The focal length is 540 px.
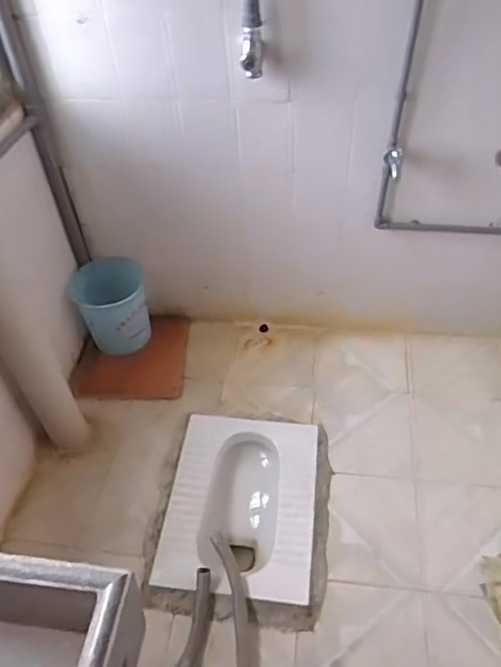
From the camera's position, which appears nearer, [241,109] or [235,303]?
[241,109]

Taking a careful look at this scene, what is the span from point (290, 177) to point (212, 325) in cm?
65.6

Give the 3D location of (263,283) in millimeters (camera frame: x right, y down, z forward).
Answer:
(46, -177, 1914)

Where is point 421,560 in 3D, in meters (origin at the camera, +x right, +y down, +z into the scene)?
(0.461, 0.611, 1.460)

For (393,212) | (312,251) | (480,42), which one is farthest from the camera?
(312,251)

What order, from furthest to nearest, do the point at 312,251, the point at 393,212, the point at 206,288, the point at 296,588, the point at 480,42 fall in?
the point at 206,288
the point at 312,251
the point at 393,212
the point at 296,588
the point at 480,42

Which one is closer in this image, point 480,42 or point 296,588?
point 480,42

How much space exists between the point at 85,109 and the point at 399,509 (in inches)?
56.08

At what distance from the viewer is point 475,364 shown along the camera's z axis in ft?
5.899

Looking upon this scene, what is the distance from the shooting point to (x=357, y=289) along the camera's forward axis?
180.5 cm

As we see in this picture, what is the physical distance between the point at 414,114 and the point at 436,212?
31.9 cm

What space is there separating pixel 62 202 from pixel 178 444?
0.835m

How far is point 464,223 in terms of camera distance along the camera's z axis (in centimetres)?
158.7

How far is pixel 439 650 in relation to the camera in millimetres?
1265

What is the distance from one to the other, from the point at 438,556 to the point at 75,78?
1.603 metres

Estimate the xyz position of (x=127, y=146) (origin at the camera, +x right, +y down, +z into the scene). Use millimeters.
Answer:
(-361, -548, 1597)

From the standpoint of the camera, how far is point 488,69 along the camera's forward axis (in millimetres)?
1278

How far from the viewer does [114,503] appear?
159.9cm

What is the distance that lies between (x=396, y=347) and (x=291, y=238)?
0.517m

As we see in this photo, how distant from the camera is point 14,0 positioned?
4.222ft

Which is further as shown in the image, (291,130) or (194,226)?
(194,226)

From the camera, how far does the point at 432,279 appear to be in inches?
68.86

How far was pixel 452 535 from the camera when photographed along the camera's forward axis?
4.800ft
